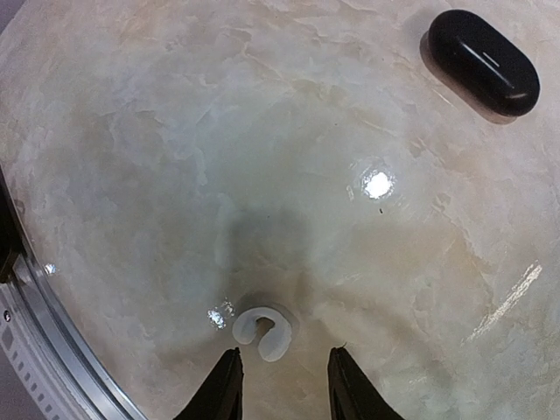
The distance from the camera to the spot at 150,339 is 0.149m.
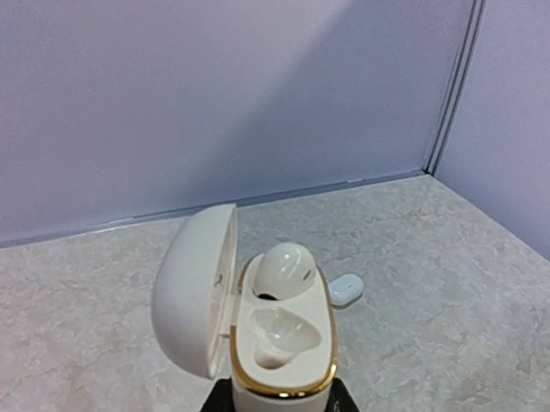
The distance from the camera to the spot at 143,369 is 0.397m.
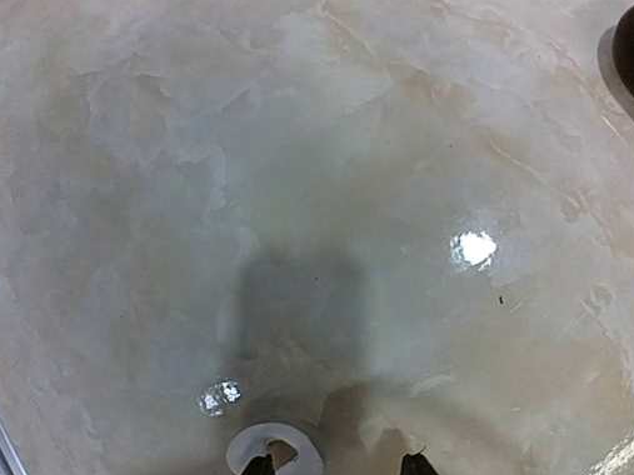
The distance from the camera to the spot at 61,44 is 0.150m.
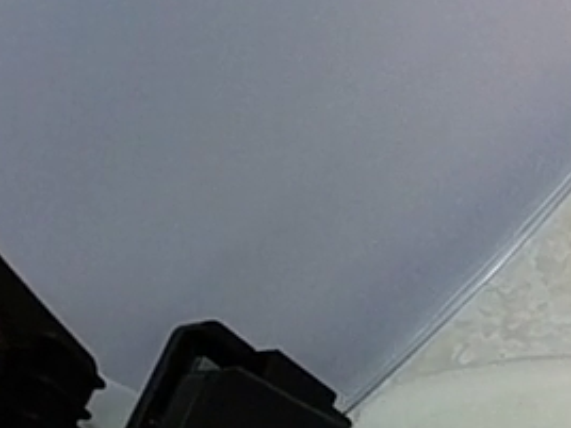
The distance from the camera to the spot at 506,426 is 0.090m.
